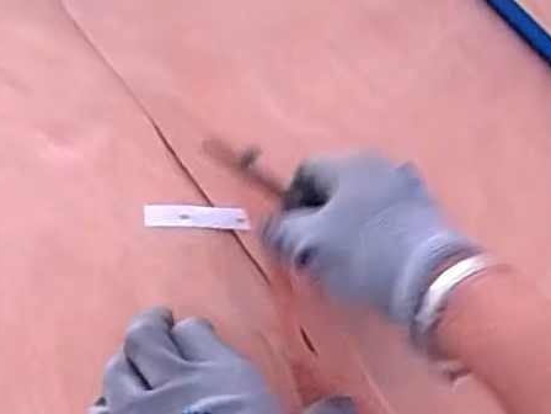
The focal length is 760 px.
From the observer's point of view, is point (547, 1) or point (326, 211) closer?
point (326, 211)

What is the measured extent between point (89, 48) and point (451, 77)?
0.781 ft

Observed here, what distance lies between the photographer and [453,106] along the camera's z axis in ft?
1.595

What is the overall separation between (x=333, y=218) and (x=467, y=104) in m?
0.183

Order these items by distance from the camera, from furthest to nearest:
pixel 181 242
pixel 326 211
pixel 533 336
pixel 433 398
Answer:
1. pixel 181 242
2. pixel 433 398
3. pixel 326 211
4. pixel 533 336

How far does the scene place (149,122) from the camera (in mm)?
475

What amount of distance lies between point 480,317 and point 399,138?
0.205m

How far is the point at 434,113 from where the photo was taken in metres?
0.485

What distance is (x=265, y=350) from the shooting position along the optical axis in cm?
41.4

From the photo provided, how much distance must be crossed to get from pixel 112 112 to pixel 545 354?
1.014 ft

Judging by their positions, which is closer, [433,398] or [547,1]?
[433,398]

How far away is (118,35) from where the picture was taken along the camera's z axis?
19.85 inches

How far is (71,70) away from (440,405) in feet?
1.005

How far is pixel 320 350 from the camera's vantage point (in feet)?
1.343

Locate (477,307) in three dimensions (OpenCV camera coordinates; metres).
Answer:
(0.079, 0.039, 0.293)

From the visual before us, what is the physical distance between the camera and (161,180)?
18.12 inches

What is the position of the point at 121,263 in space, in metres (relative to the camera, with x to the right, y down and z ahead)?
(-0.088, 0.032, 0.439)

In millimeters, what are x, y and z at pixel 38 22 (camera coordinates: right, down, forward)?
(-158, -123, 514)

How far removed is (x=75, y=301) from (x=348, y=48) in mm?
238

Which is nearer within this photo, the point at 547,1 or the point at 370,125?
the point at 370,125

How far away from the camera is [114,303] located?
42.7 cm

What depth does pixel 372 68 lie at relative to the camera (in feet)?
1.636

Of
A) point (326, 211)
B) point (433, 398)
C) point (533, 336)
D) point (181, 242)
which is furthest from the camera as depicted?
point (181, 242)
